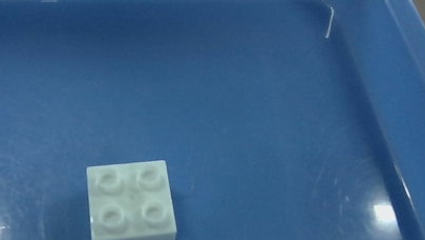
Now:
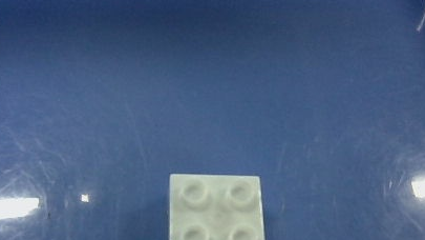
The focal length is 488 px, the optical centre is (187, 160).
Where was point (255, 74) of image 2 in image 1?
[174, 76]
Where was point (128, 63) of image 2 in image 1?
[60, 67]
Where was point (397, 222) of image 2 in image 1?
[293, 199]
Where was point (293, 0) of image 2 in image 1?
[211, 14]
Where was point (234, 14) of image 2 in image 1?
[158, 25]
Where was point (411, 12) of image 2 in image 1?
[316, 23]
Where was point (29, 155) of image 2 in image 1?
out of view
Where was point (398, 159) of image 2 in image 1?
[297, 146]
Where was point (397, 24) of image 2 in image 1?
[302, 34]
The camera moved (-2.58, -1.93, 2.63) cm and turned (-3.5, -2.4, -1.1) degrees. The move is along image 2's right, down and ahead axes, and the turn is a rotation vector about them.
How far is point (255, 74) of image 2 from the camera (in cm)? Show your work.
Match in image 1: (174, 76)
Lens distortion: small
Without the rotation = (174, 76) rotated by (3.5, 2.4, 1.1) degrees = (196, 45)
Disparity in x = 196 - 255 = -59 px
Pixels from centre = 196 - 187 = 9 px
Depth = (focal length * move right - pixels from centre * move ahead) / disparity = (488 * (-2.58) - 9 * 2.63) / (-59) = (-1259.04 - 23.67) / (-59) = -1282.71 / (-59) = 21.7 cm
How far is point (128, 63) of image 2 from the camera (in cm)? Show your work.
Match in image 1: (60, 67)
Lens distortion: small
Without the rotation = (60, 67) rotated by (3.5, 2.4, 1.1) degrees = (82, 35)
Disparity in x = 82 - 128 = -46 px
Pixels from centre = 82 - 187 = -105 px
Depth = (focal length * move right - pixels from centre * move ahead) / disparity = (488 * (-2.58) - (-105) * 2.63) / (-46) = (-1259.04 - (-276.15)) / (-46) = -982.89 / (-46) = 21.4 cm
